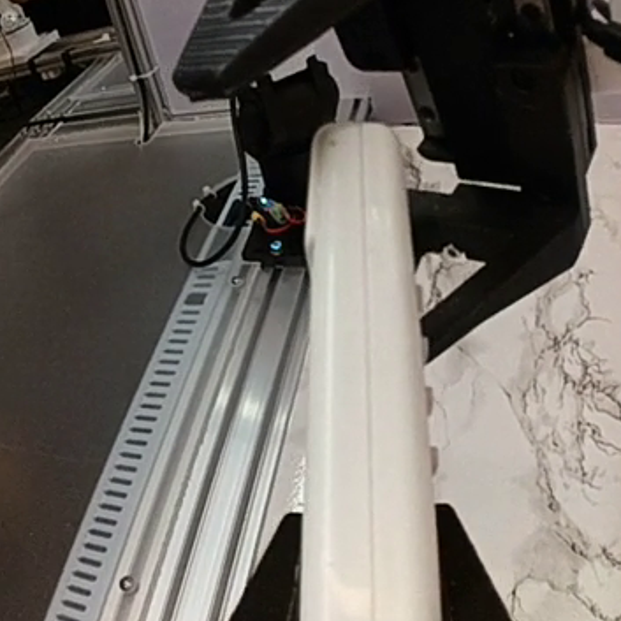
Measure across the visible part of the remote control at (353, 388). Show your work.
Real span ≈ 1.6 cm
Endpoints: (306, 389), (424, 387)
Span in the image = √((424 - 306)² + (389 - 387)²) = 118 px
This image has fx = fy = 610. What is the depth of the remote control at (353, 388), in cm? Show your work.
Distance = focal length · real span / span in the image = 610 · 1.6 / 118 = 8.3 cm
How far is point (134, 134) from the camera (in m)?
0.80
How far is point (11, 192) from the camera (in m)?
0.73
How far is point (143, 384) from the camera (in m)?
0.44
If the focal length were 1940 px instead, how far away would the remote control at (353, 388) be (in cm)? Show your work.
Distance = focal length · real span / span in the image = 1940 · 1.6 / 118 = 26.3 cm
